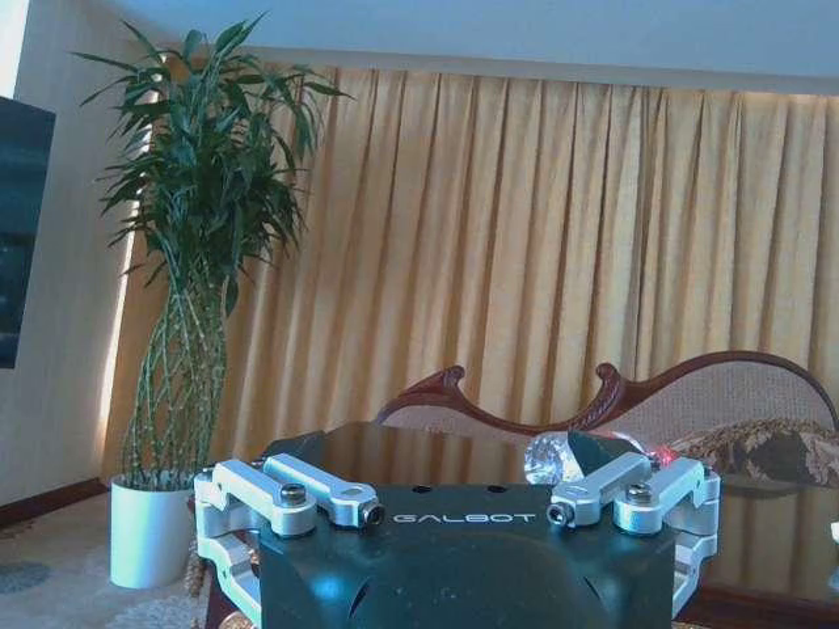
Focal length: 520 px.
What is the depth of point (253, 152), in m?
1.917
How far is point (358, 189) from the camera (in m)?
2.587
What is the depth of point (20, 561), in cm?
186.4
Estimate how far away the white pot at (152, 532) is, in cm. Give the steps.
True size ≈ 33.7 cm
Edges: (152, 492), (152, 586)
Size in the image = 586 − 492 = 94 px
Distance = focal length × true size / size in the image = 520 × 33.7 / 94 = 186.4 cm
